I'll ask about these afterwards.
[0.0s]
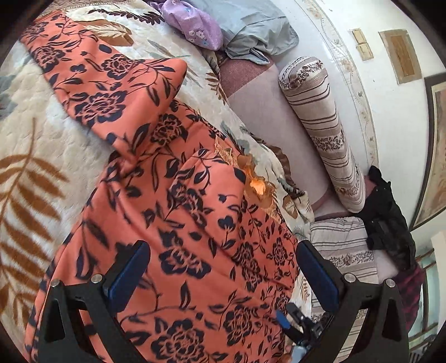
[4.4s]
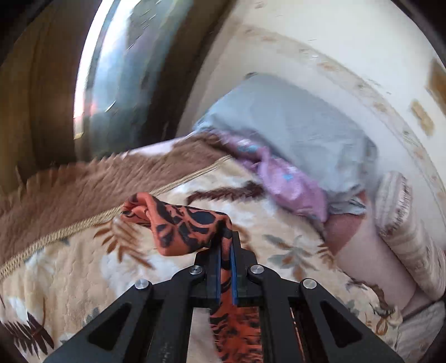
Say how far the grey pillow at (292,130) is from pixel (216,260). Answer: The Euclidean distance from the grey pillow at (292,130) to pixel (216,260) measures 516 mm.
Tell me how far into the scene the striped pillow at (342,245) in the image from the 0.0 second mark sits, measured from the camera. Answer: The striped pillow at (342,245) in the image from the 0.0 second mark appears at a camera distance of 637 mm.
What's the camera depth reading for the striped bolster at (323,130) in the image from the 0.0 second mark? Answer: The range from the camera to the striped bolster at (323,130) in the image from the 0.0 second mark is 465 mm.
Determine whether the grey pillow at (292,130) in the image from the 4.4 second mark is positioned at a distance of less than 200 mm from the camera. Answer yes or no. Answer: no
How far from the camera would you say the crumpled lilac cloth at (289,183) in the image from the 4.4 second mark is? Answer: The crumpled lilac cloth at (289,183) in the image from the 4.4 second mark is at a depth of 408 mm.
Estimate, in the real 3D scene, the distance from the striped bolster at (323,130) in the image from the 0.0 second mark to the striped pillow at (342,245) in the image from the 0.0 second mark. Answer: Between the striped bolster at (323,130) in the image from the 0.0 second mark and the striped pillow at (342,245) in the image from the 0.0 second mark, the distance is 545 mm.
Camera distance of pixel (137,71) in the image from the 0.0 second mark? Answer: Measured from the camera, pixel (137,71) in the image from the 0.0 second mark is 161 mm away.
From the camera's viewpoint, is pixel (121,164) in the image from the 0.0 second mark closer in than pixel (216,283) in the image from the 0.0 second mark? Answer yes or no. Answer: yes
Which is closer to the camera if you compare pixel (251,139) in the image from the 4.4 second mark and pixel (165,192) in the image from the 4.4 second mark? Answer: Between pixel (251,139) in the image from the 4.4 second mark and pixel (165,192) in the image from the 4.4 second mark, the lens is nearest to pixel (165,192) in the image from the 4.4 second mark.
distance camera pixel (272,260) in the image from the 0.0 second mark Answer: The scene depth at pixel (272,260) in the image from the 0.0 second mark is 355 mm.
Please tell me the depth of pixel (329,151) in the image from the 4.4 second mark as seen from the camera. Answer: Seen from the camera, pixel (329,151) in the image from the 4.4 second mark lies at a depth of 449 mm.
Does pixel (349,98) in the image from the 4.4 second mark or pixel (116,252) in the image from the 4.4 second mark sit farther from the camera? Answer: Between pixel (116,252) in the image from the 4.4 second mark and pixel (349,98) in the image from the 4.4 second mark, the one that lies farther from the camera is pixel (349,98) in the image from the 4.4 second mark.
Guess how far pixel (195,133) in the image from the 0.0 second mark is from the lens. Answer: The depth of pixel (195,133) in the image from the 0.0 second mark is 276 mm.
